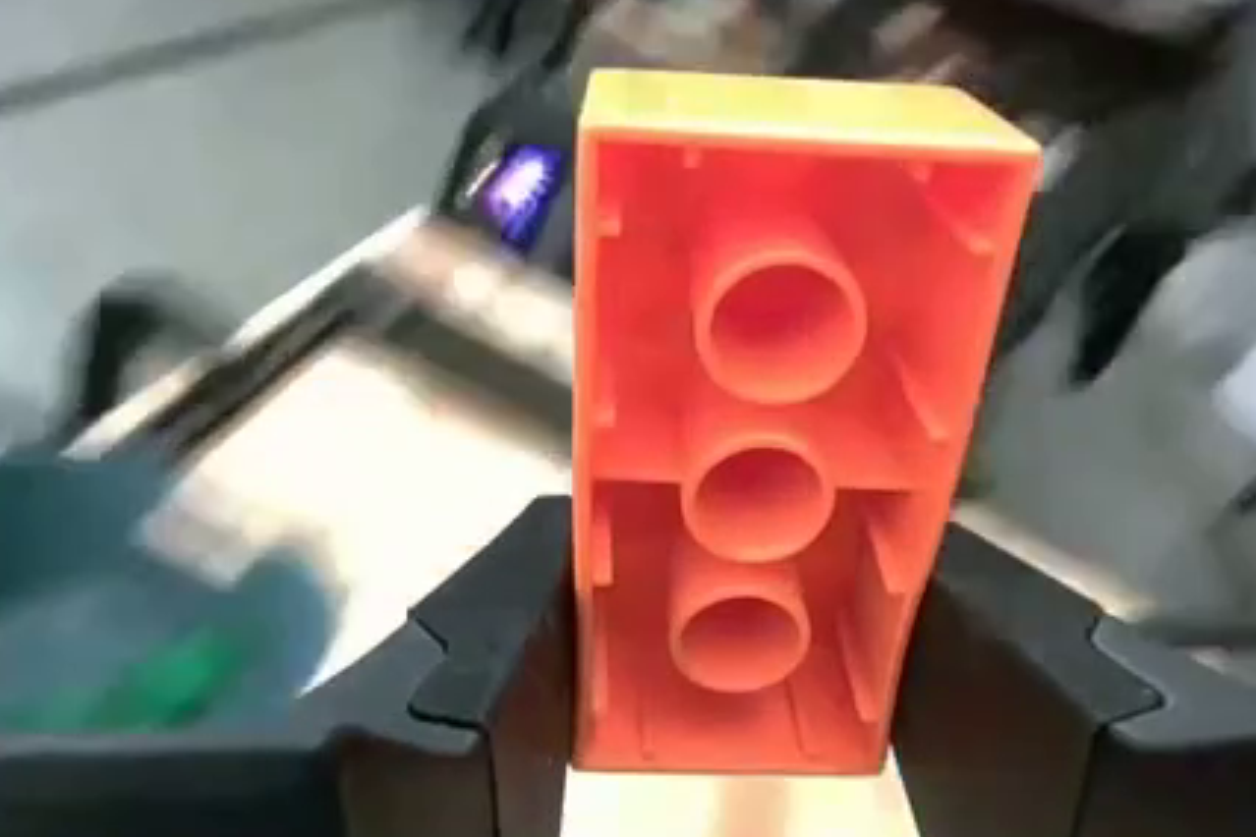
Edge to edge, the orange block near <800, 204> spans 31 mm.
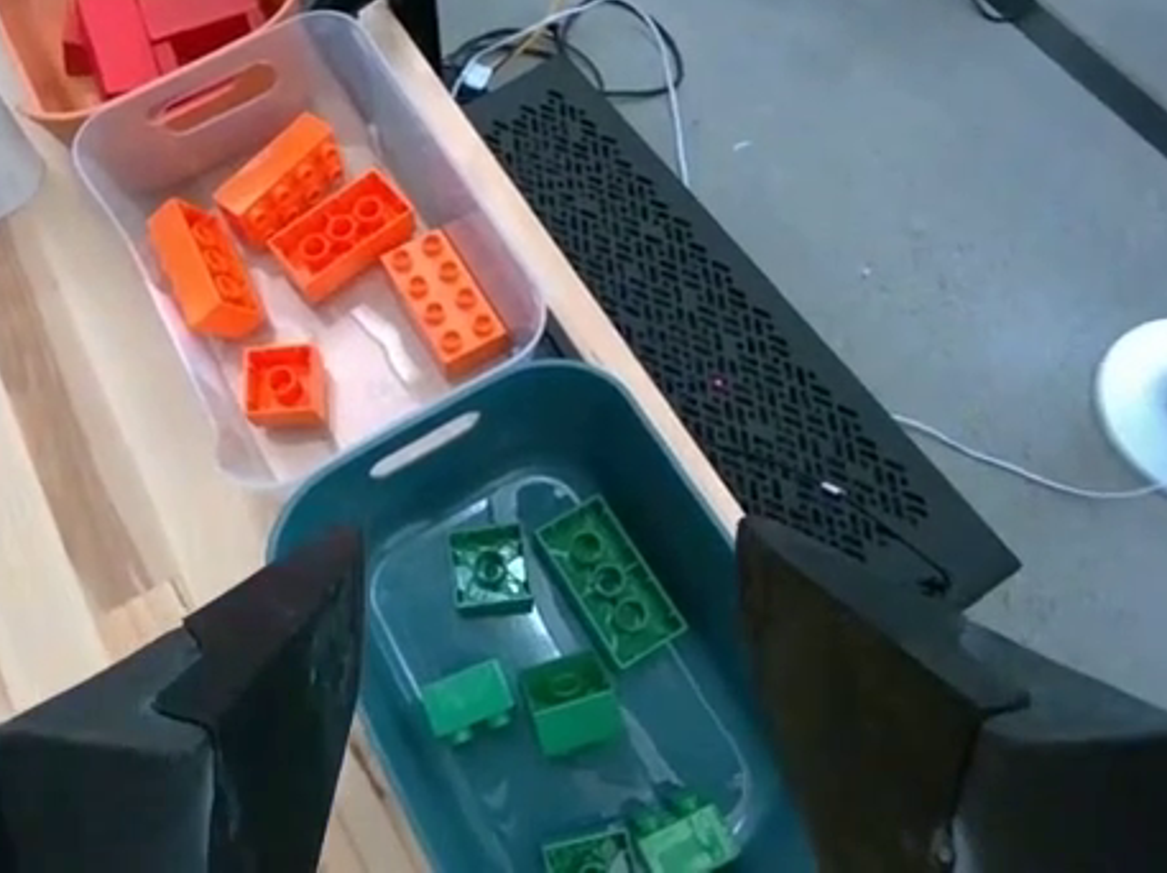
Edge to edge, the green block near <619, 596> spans 33 mm.
